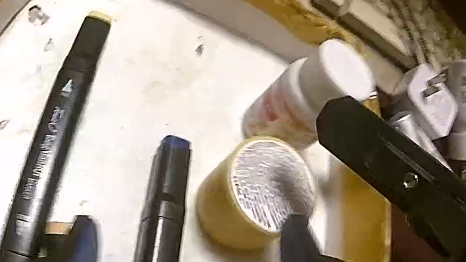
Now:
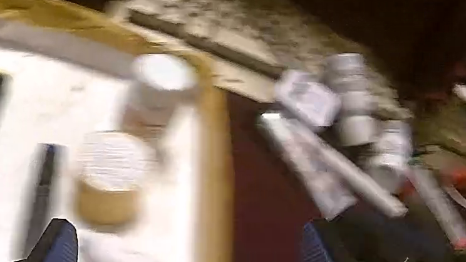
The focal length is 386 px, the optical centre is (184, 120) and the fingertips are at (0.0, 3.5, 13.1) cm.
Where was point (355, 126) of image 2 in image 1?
out of view
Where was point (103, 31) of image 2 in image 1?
out of view
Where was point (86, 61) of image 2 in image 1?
[214, 15]
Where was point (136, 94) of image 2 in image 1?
[297, 85]
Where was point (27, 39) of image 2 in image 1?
out of view
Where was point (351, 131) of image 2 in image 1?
[463, 146]
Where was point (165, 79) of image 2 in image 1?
[347, 79]
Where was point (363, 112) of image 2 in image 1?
out of view
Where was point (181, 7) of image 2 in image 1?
out of view
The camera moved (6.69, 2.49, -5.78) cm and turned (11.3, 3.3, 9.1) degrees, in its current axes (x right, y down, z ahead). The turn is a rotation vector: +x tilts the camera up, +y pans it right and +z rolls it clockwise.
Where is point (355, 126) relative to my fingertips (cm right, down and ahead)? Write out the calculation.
Match in image 1: out of view, so can't triangulate
Depth ≈ 31.2 cm
Right of the camera ≈ 14.9 cm
Down from the camera ≈ 0.5 cm
Offset = (right, down, depth) − fingertips = (14.9, 0.5, 31.2) − (0.0, 3.5, 13.1) = (14.9, -3.0, 18.1) cm
Would the fingertips close on that exact spot? no
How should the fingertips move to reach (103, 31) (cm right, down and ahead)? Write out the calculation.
Match in image 1: out of view, so can't triangulate
Depth ≈ 25.6 cm
Right of the camera ≈ -5.6 cm
Down from the camera ≈ -6.2 cm
Offset = (right, down, depth) − fingertips = (-5.6, -6.2, 25.6) − (0.0, 3.5, 13.1) = (-5.6, -9.7, 12.5) cm
Would the fingertips close on that exact spot? no
